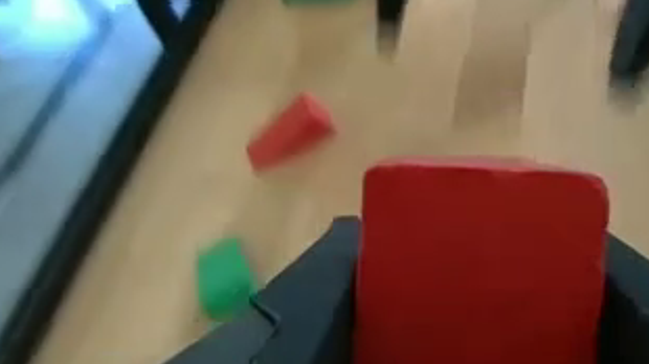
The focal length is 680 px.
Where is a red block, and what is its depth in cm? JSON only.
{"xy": [482, 285], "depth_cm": 8.2}
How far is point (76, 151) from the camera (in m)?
1.959
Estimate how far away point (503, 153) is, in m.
0.446
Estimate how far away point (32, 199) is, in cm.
185.3
